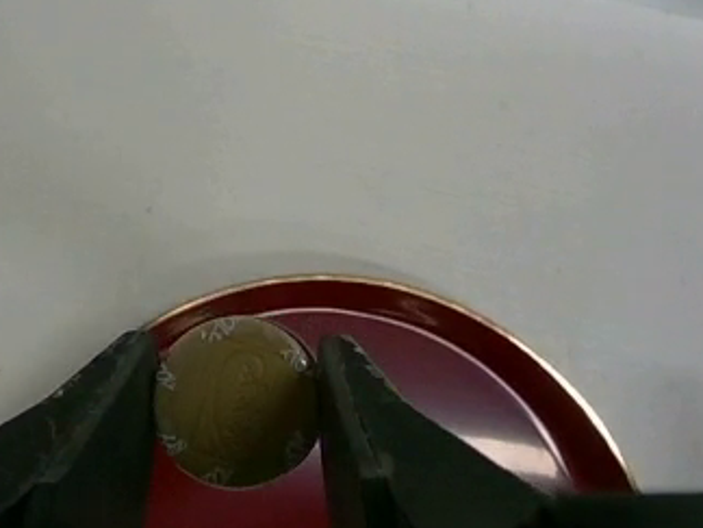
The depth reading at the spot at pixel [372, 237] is 0.42m.
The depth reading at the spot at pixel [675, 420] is 0.44m.
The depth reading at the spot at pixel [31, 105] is 0.39m.
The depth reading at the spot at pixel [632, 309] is 0.45m.
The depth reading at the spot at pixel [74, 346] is 0.37m.
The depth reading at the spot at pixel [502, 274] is 0.43m.
